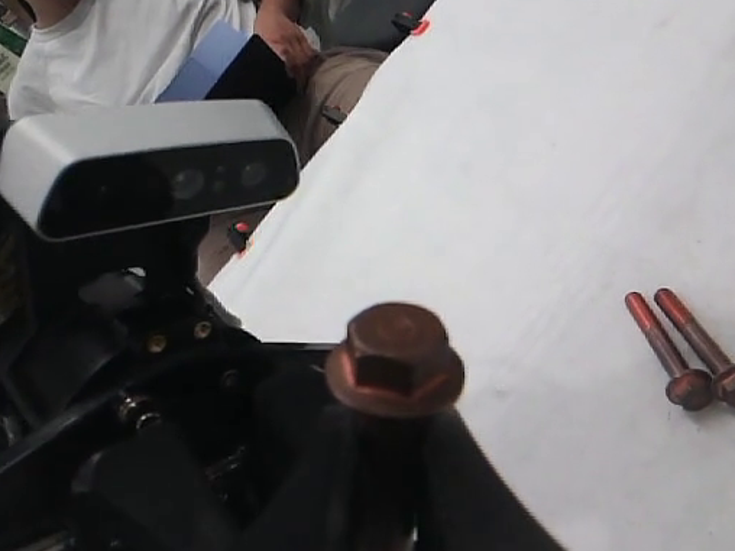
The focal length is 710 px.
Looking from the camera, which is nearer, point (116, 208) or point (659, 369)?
point (116, 208)

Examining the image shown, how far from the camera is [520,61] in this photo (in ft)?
1.77

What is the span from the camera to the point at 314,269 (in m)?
0.59

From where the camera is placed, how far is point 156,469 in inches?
5.50

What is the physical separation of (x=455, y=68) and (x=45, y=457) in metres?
0.52

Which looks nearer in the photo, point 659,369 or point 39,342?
point 39,342

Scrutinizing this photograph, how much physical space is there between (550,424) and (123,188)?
26.6 cm

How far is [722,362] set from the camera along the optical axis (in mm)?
304

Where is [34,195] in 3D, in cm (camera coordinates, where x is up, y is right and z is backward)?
(1.6, -6.9, -14.9)

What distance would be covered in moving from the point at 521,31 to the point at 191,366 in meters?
0.49

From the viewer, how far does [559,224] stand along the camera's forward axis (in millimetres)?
423

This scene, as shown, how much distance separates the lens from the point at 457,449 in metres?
0.10

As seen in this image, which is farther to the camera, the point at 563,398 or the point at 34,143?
the point at 563,398

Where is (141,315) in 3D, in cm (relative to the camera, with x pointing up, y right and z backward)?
(-0.9, -5.3, -16.9)

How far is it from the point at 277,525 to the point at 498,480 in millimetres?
29

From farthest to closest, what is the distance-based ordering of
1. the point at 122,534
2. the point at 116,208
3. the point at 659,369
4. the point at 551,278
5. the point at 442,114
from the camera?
the point at 442,114, the point at 551,278, the point at 659,369, the point at 116,208, the point at 122,534

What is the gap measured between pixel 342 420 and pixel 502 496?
26mm

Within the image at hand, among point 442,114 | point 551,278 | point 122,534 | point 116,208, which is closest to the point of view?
point 122,534

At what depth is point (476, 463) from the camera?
9.4 centimetres

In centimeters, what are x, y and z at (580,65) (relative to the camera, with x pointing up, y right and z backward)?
(14.5, 14.8, -48.6)

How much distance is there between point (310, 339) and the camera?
1.762ft

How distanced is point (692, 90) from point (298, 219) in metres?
0.35

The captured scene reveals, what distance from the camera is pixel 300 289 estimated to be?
584mm
